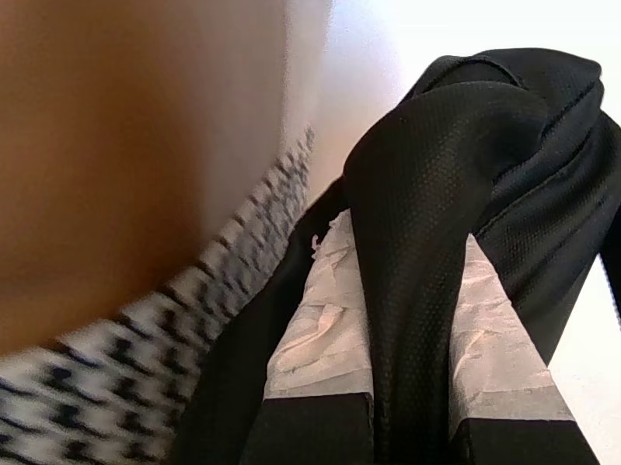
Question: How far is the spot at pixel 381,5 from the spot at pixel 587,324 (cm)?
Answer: Approx. 40 centimetres

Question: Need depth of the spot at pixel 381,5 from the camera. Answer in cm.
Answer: Approx. 48 centimetres

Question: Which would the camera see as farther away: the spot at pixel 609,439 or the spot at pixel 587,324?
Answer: The spot at pixel 587,324

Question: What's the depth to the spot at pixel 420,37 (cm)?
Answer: Approx. 49 centimetres

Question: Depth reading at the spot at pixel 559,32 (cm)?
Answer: Approx. 48 centimetres

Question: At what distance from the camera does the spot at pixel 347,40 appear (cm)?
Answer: Approx. 50 centimetres

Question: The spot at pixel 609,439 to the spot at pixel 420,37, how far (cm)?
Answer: Approx. 40 centimetres

